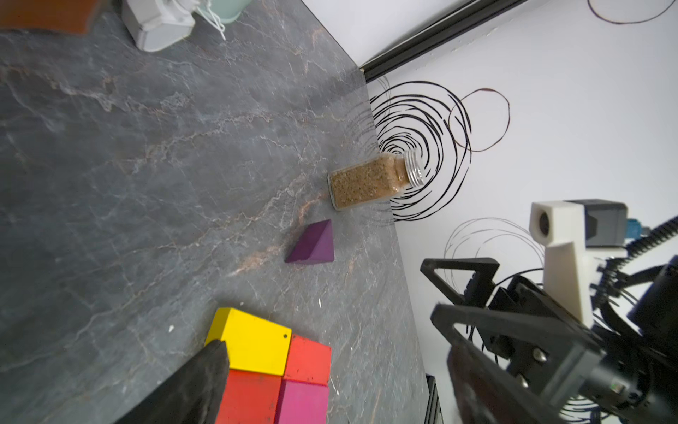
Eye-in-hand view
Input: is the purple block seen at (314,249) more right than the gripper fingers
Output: No.
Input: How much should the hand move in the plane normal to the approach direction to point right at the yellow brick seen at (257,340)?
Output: You'd move 54 millimetres left and 57 millimetres down.
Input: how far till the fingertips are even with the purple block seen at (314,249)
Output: Close to 116 millimetres.
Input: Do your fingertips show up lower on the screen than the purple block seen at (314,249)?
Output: Yes.
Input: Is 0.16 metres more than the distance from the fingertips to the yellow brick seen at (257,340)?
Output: Yes.
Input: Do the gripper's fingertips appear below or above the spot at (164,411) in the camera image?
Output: In the camera image, the gripper's fingertips are above the spot at (164,411).
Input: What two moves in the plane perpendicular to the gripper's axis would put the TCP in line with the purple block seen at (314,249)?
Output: Go 20 millimetres left and 36 millimetres down.
